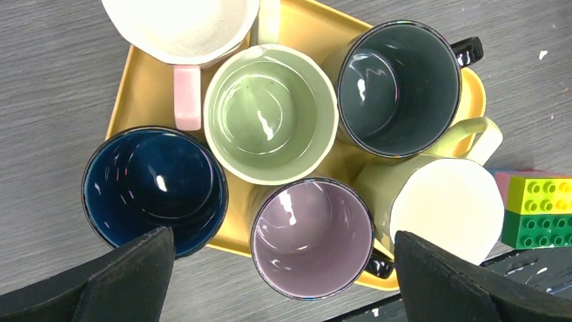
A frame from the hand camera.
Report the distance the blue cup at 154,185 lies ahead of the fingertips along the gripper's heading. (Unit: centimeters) 12.1 centimeters.
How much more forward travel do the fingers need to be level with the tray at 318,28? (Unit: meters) 0.228 meters.
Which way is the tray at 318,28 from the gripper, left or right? Right.
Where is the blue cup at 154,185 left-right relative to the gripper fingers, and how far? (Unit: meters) 0.109 meters to the left.
